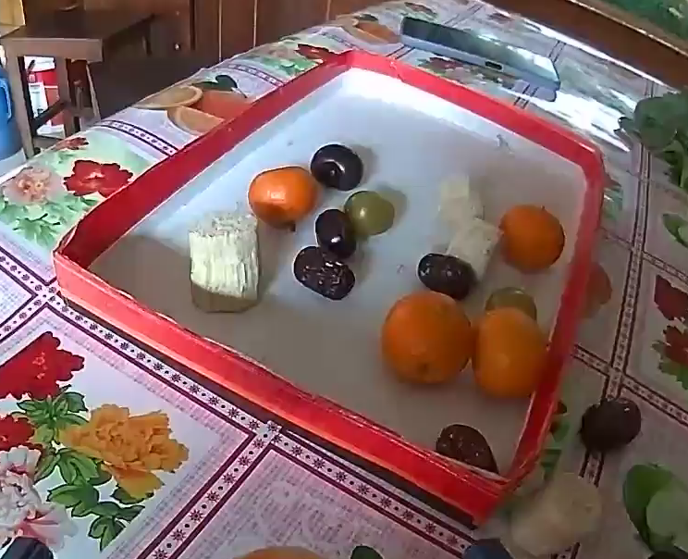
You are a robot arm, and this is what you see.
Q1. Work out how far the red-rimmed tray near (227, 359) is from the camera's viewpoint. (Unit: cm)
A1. ~18.7 centimetres.

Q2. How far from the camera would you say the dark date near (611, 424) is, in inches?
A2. ~8.6 inches.

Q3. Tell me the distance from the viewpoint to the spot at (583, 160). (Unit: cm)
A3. ~38.3 centimetres.

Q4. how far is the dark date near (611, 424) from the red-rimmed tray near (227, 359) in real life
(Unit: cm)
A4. ~16.0 centimetres.

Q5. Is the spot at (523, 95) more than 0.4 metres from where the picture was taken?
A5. Yep.

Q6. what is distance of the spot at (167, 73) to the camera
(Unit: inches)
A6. ~43.0 inches.

